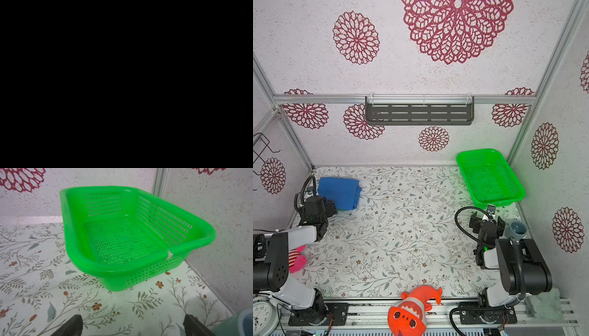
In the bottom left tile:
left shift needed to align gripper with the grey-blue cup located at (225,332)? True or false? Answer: False.
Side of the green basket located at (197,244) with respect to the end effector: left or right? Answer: I'd say right.
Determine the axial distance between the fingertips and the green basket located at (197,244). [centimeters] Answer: Still 9.2 cm.
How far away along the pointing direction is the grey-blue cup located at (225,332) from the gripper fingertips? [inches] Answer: Roughly 0.5 in ahead of the tips.
